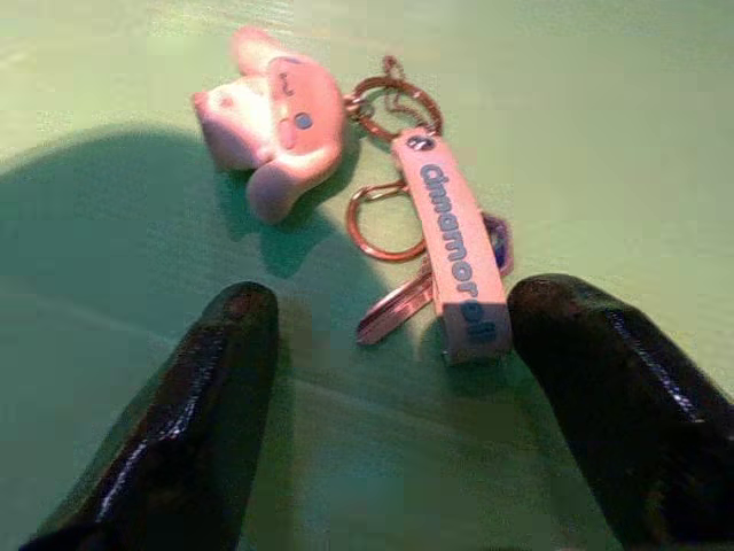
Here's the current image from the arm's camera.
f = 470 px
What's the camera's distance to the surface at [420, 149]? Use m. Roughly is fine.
0.12 m

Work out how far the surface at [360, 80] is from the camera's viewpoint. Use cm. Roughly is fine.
14 cm

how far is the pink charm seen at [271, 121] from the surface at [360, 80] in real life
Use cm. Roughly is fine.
4 cm

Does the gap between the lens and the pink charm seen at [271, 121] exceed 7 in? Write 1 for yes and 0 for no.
0

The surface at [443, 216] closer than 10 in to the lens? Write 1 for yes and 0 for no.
1

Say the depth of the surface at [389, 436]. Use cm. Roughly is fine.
9 cm

